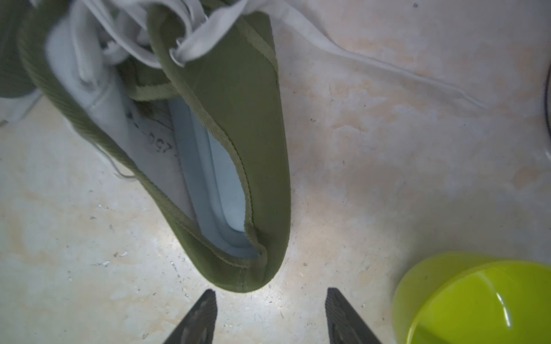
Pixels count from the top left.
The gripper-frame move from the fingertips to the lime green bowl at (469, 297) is 6 in right, 2 in down and 1 in forward.
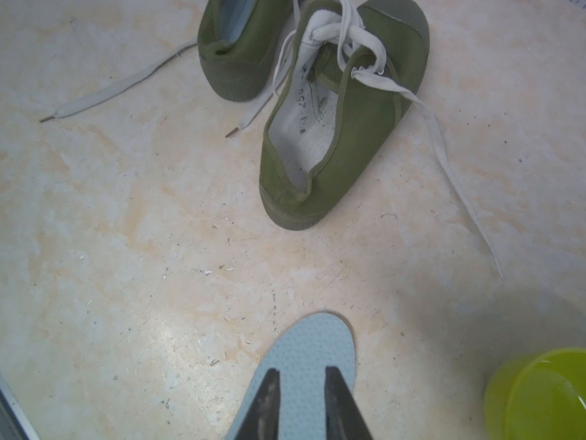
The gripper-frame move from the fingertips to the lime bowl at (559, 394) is 8 in right, 5 in down and 3 in forward.
